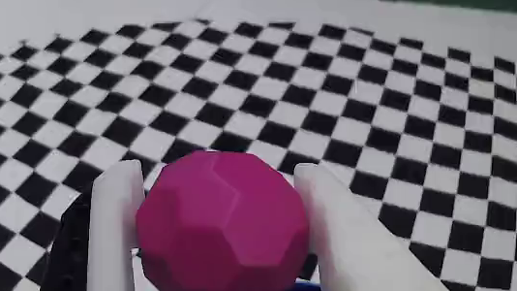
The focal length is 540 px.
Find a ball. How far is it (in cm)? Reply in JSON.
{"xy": [223, 221], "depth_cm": 9.1}
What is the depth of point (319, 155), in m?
0.295
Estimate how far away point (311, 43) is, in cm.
38.6
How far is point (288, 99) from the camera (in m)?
0.334
